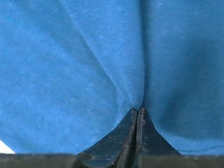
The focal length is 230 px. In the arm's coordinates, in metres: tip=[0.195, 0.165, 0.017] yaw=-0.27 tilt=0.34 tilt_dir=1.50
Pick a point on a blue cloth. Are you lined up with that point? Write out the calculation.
Blue cloth: at (71, 45)
Going straight down, the gripper lands at: (139, 107)
Error right in the image ≈ -0.040 m
Error up in the image ≈ 0.042 m
Image right, in the arm's axes = (cos(yaw), sin(yaw)) = (cos(-0.27), sin(-0.27)) = (0.964, -0.267)
Image up, in the arm's axes = (-sin(yaw), cos(yaw)) = (0.267, 0.964)
Move = error right * image right + error up * image up = -0.040 * (0.964, -0.267) + 0.042 * (0.267, 0.964) = (-0.027, 0.051) m
Goal = tip + move = (0.195, 0.165) + (-0.027, 0.051) = (0.168, 0.216) m
Length of the move = sqrt((-0.027)^2 + 0.051^2) = 0.058 m
Lined up (within 0.02 m)? 0.058 >= 0.02, so no
